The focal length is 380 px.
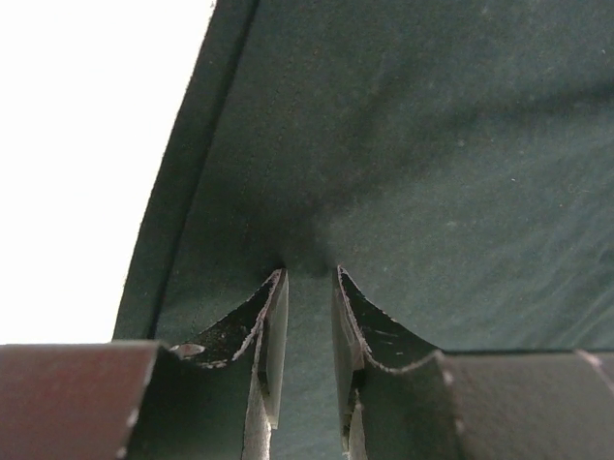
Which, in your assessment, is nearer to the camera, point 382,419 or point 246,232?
point 382,419

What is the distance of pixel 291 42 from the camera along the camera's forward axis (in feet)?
0.350

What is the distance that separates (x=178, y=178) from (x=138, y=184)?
12 millimetres

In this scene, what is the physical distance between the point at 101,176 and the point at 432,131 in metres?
0.114

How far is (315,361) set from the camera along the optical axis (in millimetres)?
189

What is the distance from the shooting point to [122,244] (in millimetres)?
120

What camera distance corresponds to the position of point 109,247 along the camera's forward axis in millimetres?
119

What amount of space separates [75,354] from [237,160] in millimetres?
91

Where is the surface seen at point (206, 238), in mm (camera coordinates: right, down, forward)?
(-34, 3, 128)

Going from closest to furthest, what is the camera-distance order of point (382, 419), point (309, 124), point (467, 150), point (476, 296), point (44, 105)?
1. point (382, 419)
2. point (44, 105)
3. point (309, 124)
4. point (467, 150)
5. point (476, 296)

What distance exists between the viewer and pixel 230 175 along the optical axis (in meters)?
0.120

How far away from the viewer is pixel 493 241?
0.637 ft

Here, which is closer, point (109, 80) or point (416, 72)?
point (109, 80)

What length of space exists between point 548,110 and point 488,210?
49 millimetres

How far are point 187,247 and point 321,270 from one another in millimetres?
56

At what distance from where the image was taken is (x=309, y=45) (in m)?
0.109

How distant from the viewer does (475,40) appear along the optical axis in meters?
0.129

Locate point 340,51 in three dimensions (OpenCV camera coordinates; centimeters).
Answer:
(1.0, -5.4, 11.3)

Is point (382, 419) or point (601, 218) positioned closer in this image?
point (382, 419)

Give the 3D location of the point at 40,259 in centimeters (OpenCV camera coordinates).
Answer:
(-8.0, 0.9, 11.4)

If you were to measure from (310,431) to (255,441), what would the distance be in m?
0.163

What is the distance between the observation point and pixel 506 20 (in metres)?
0.130

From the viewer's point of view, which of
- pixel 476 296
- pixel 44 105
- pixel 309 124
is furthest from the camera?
pixel 476 296
